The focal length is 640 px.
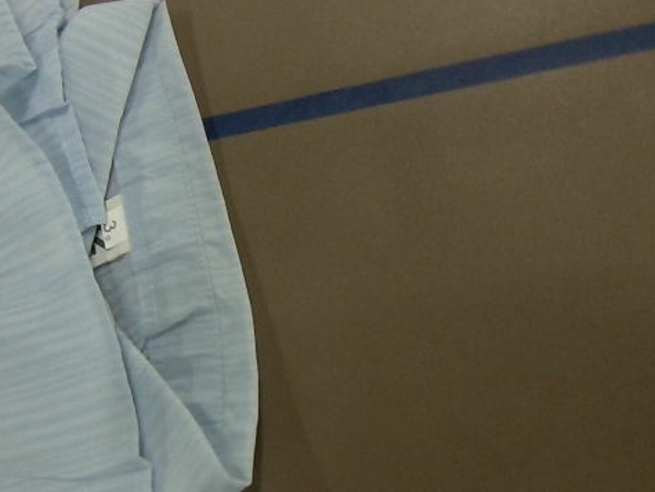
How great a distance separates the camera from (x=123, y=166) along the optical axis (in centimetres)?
26.0

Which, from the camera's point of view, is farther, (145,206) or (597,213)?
(145,206)

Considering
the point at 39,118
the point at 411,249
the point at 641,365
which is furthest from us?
the point at 39,118

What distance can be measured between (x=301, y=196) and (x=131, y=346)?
0.09 metres

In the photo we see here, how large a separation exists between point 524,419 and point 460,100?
115 mm

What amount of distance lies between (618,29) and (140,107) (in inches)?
7.23

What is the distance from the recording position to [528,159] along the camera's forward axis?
225 millimetres

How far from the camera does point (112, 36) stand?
0.27m

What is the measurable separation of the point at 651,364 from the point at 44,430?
0.22m

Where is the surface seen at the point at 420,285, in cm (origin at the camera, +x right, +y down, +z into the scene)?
(3.3, 1.4, 22.5)

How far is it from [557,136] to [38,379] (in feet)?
0.71

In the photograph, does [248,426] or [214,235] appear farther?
[214,235]

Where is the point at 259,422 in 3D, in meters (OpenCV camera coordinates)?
(-0.025, 0.063, 0.227)

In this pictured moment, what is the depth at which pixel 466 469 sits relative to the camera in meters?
0.21

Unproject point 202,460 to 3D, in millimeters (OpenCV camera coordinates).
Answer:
(-44, 76, 224)

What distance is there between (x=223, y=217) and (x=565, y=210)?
0.12 meters

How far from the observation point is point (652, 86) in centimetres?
22.1

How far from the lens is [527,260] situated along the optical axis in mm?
218

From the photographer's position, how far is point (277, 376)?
230 millimetres

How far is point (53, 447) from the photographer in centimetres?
24.1

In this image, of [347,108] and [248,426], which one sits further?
[347,108]

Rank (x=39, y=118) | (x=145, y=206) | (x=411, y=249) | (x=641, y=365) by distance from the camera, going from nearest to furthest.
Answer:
(x=641, y=365) → (x=411, y=249) → (x=145, y=206) → (x=39, y=118)

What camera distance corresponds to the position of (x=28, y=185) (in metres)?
0.27
